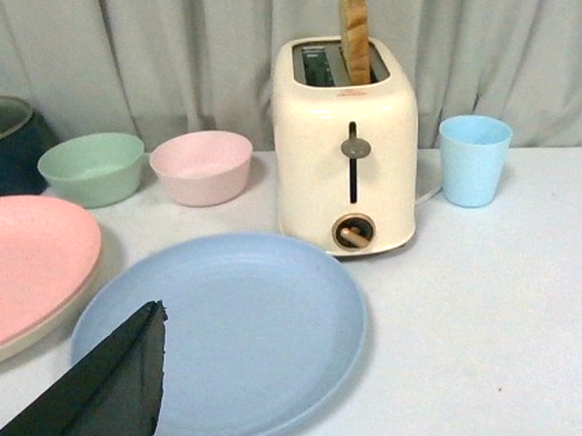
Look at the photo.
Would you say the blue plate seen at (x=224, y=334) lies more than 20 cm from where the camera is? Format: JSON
{"answer": true}
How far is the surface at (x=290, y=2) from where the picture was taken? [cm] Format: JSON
{"answer_cm": 58.1}
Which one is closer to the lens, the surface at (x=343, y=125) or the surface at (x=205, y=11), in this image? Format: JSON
{"answer": "surface at (x=343, y=125)"}
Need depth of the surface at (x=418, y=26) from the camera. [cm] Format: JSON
{"answer_cm": 58.0}
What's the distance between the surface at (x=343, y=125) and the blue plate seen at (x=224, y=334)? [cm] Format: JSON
{"answer_cm": 19.6}
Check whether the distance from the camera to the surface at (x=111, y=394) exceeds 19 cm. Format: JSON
{"answer": false}
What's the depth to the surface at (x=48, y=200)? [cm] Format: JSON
{"answer_cm": 58.6}
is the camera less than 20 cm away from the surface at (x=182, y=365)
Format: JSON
{"answer": false}
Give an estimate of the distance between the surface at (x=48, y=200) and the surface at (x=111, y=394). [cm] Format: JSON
{"answer_cm": 55.7}
